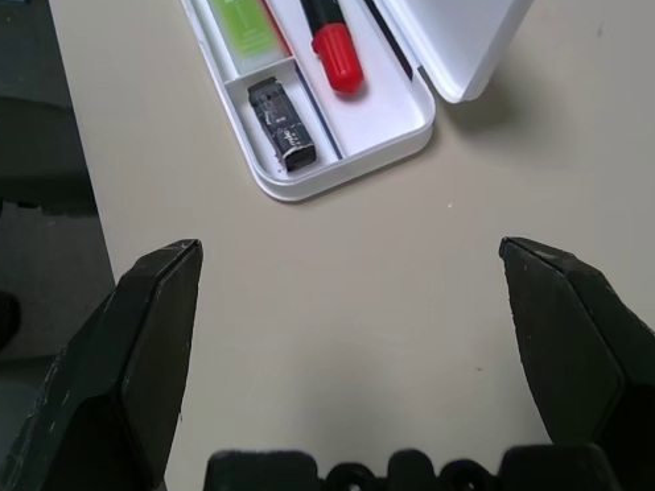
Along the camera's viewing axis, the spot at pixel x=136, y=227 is 0.23 metres out.
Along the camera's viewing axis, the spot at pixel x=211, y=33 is 0.26 metres out.
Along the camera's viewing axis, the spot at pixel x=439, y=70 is 0.23 metres out.
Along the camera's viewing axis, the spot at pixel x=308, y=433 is 0.20 metres out.
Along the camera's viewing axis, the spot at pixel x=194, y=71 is 0.26 metres out.
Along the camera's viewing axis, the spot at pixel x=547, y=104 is 0.24 metres out.
